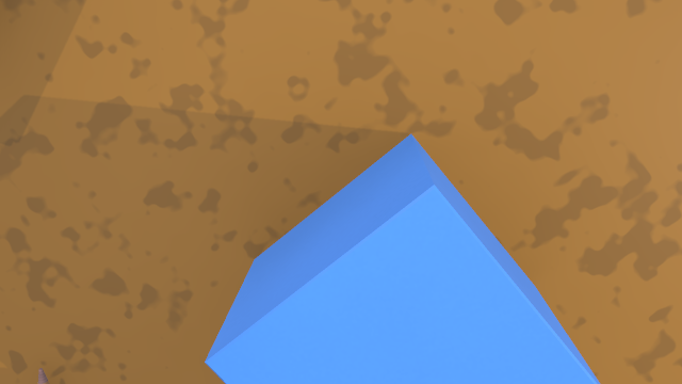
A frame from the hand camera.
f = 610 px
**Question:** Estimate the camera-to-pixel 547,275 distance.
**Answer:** about 135 mm

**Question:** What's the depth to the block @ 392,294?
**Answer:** about 89 mm

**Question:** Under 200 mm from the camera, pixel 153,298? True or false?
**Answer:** true

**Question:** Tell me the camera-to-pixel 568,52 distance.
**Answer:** about 122 mm

